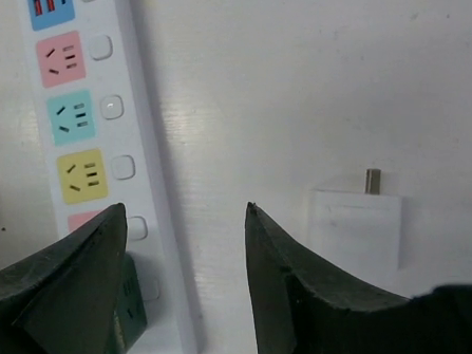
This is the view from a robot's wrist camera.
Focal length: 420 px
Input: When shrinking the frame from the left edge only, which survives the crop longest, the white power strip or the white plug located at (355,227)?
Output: the white plug
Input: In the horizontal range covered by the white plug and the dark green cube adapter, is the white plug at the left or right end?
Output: right
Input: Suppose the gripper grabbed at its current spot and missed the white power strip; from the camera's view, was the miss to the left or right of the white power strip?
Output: right
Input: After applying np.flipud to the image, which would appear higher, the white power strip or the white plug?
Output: the white plug
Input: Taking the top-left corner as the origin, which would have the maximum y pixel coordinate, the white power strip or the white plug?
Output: the white plug
